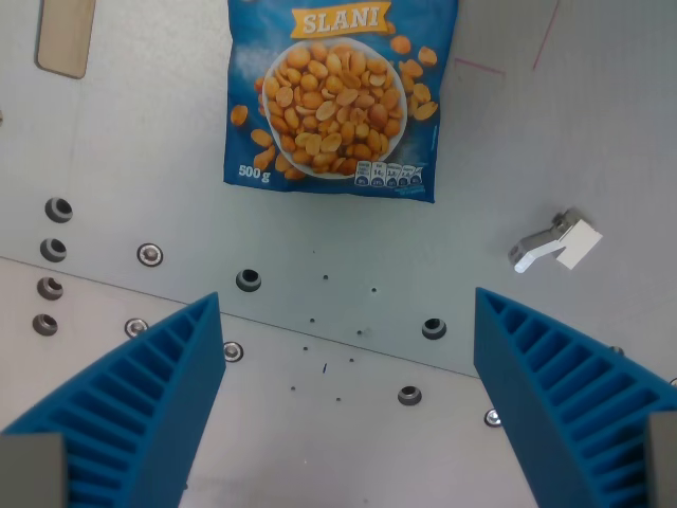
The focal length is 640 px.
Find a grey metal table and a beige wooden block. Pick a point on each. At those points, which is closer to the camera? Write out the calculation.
Grey metal table: at (348, 350), depth ≈ 48.5 cm
Beige wooden block: at (65, 37), depth ≈ 39.8 cm
Depths: 39.8 < 48.5
Answer: beige wooden block
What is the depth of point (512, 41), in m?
0.40
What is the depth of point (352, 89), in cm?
38.0
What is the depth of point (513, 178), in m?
0.43
